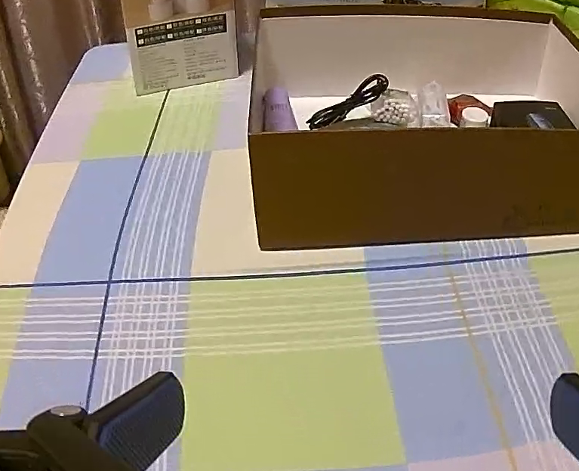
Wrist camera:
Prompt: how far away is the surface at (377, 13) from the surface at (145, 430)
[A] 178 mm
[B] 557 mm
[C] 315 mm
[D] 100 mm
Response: [B] 557 mm

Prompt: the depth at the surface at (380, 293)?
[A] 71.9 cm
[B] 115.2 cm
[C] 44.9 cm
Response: [C] 44.9 cm

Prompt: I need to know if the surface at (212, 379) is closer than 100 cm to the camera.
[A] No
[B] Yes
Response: [B] Yes

